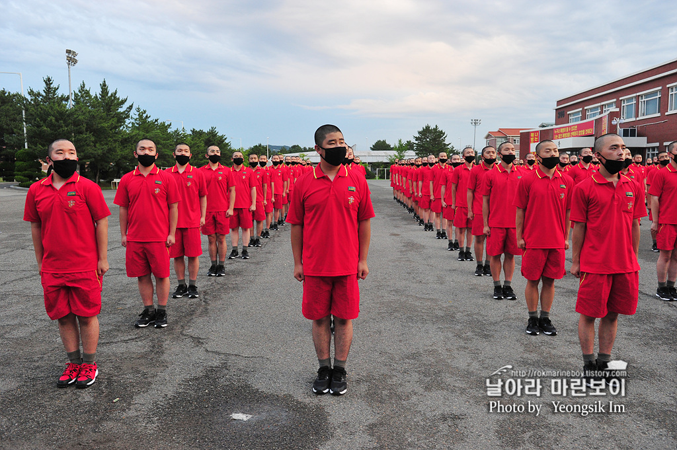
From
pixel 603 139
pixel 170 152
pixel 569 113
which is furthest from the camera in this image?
pixel 569 113

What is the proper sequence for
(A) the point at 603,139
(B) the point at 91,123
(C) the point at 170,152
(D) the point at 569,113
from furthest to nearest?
(D) the point at 569,113 > (C) the point at 170,152 > (B) the point at 91,123 > (A) the point at 603,139

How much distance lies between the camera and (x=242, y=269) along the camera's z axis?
8961mm

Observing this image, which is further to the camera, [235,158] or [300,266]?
[235,158]

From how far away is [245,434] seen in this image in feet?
10.9

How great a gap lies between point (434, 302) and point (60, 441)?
470 cm

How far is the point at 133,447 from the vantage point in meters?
3.17

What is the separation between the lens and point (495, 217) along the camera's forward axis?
265 inches

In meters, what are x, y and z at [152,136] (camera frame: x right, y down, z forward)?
(-18.03, -8.58, 46.28)

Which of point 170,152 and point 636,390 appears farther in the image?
point 170,152

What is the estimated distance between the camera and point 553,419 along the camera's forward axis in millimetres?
3516

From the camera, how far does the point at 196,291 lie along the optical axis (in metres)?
7.11

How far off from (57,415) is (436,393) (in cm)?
293

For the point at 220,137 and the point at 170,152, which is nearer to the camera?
the point at 170,152

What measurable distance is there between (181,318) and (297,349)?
6.15ft

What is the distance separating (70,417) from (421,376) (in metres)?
2.82

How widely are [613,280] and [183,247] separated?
540cm

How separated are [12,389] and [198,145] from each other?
179ft

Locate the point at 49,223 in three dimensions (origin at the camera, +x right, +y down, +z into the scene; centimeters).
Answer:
(-244, -2, 404)

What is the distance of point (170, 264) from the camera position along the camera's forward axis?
32.1 ft

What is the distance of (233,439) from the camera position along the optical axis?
10.7ft

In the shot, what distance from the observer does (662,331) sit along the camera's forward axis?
5.34 metres

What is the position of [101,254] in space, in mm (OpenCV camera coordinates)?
(-2097, 263, 4227)
